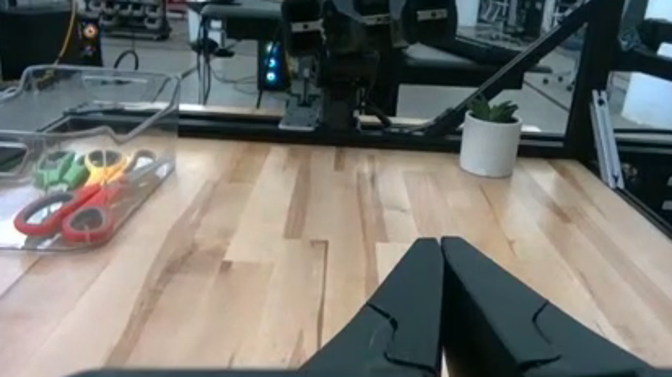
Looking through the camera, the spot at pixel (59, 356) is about 35 centimeters away.
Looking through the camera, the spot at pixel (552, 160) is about 75 centimeters away.
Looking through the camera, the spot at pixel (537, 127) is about 82 centimeters away.
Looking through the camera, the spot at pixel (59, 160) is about 43 centimeters away.
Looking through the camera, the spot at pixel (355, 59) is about 71 centimeters away.
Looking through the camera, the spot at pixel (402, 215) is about 56 centimeters away.
